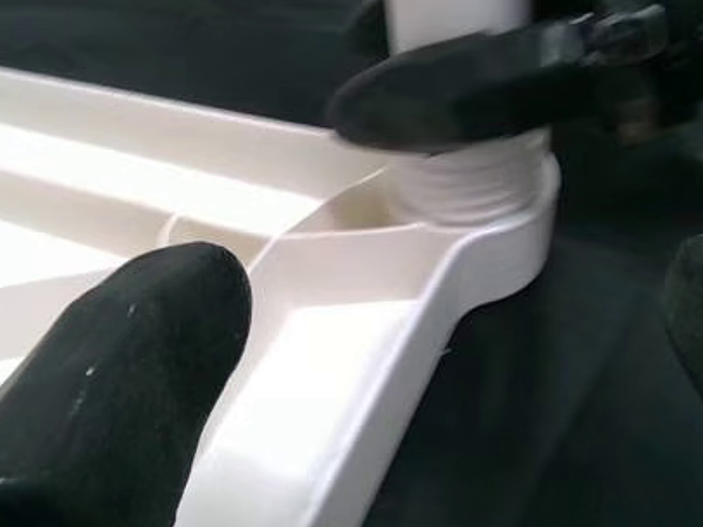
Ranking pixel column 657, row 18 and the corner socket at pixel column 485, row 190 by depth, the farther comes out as the corner socket at pixel column 485, row 190.
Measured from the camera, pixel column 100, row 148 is 0.258 m away.
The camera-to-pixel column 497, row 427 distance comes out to 0.185 m.
